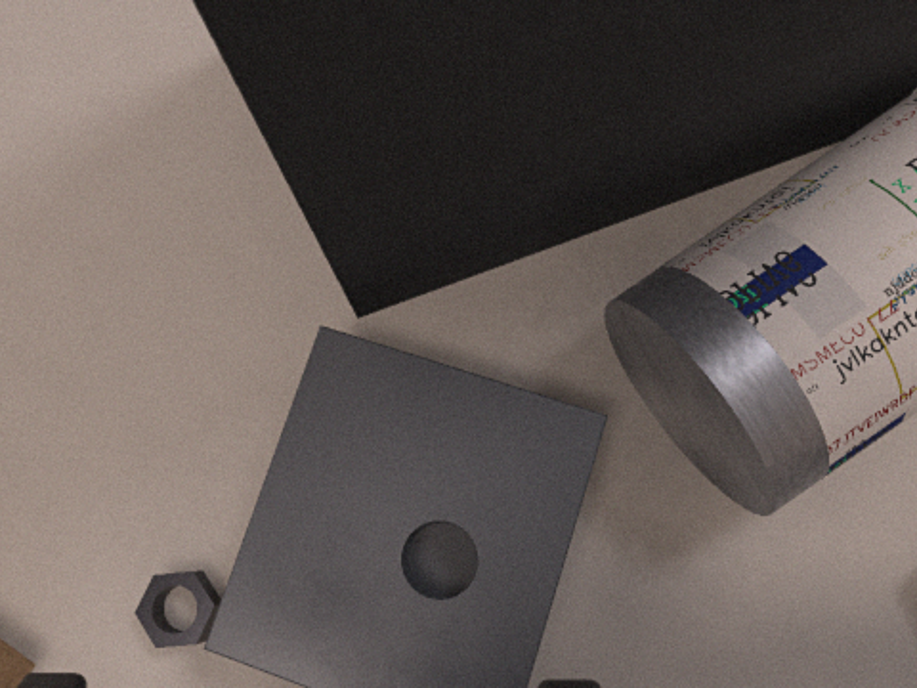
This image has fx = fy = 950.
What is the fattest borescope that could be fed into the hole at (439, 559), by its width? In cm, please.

1.9

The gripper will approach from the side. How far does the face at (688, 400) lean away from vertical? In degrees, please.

0

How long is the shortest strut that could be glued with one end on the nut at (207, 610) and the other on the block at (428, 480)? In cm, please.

0.7

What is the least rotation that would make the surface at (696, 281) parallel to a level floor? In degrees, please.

43

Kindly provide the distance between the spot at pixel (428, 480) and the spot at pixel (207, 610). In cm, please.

7.3

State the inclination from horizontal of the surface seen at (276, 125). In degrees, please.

90

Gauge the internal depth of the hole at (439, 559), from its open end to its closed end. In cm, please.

1.8

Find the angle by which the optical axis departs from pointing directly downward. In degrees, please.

13

